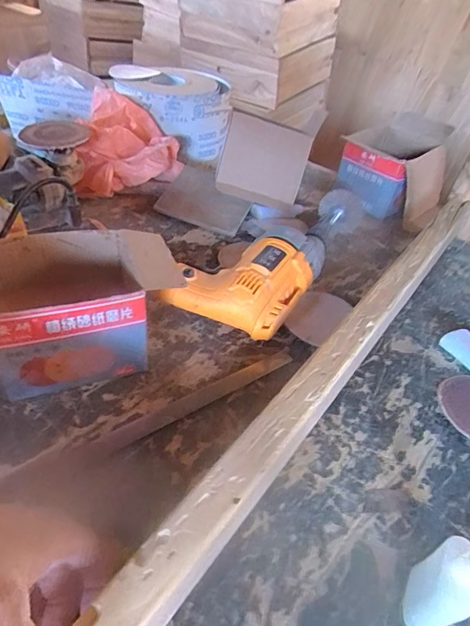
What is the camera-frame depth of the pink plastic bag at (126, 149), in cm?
66.8
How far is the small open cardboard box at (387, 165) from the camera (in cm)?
69.8
